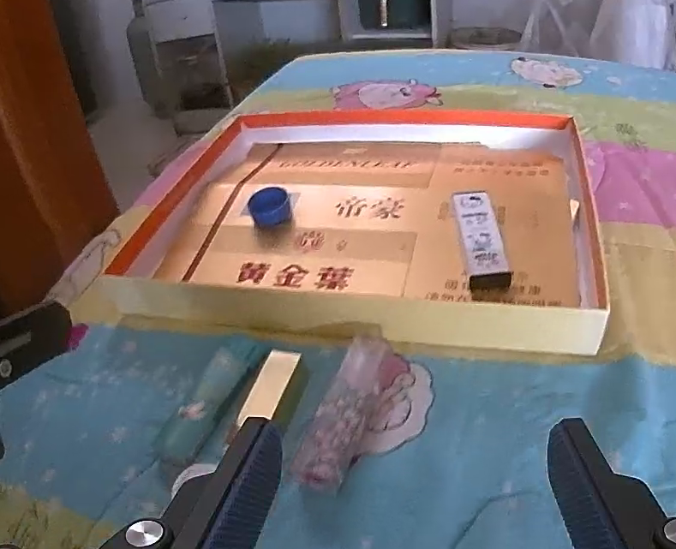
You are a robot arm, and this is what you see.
Measured from the camera, the slim white box at (481,242) is 30.8 centimeters away.
Measured from the camera, the closer of the shallow cardboard tray at (343,315) and the blue cap at (269,207) is the shallow cardboard tray.
Looking through the camera, the cream box at (270,396) is about 24.9 centimeters away.
